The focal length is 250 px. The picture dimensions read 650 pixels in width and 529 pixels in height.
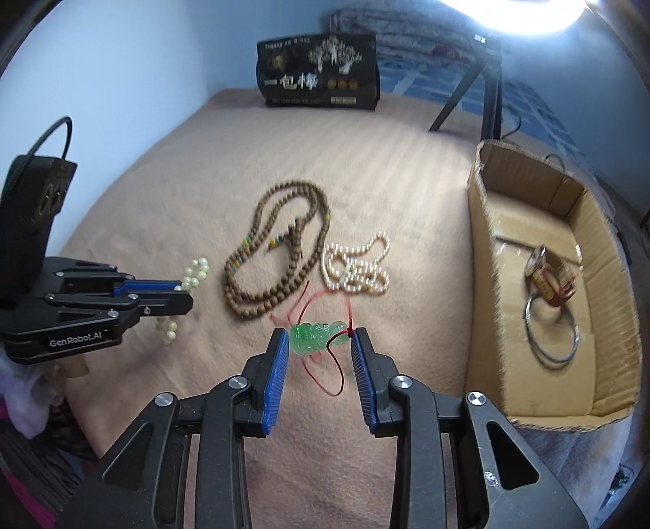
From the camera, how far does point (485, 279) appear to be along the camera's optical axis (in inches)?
5.59

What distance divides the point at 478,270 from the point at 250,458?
220 mm

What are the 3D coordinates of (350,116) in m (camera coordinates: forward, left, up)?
(0.371, -0.053, 0.266)

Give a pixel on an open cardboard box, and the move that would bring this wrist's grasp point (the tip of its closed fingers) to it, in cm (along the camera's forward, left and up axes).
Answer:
(484, 252), offset (2.3, -11.7, 4.9)

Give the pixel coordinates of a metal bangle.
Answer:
(551, 330)

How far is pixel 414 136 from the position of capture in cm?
31.7

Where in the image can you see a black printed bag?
[321, 77]

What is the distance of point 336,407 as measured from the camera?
15.0 cm

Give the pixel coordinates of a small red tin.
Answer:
[551,281]

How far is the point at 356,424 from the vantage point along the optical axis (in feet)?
0.47

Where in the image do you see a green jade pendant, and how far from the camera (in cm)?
(315,336), 12.1 cm

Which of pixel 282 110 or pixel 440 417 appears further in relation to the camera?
pixel 282 110

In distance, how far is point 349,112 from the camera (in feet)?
1.25

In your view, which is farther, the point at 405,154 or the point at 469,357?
the point at 405,154

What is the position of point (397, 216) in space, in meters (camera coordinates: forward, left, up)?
(0.232, -0.076, 0.052)

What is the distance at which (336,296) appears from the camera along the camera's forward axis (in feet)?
0.64

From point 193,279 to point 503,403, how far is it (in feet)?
0.69

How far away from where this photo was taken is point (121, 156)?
39.0cm

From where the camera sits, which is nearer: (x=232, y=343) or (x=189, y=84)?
(x=232, y=343)

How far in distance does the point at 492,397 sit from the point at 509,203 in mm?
231

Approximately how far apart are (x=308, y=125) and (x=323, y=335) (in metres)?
0.36

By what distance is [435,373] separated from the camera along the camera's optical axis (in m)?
0.15
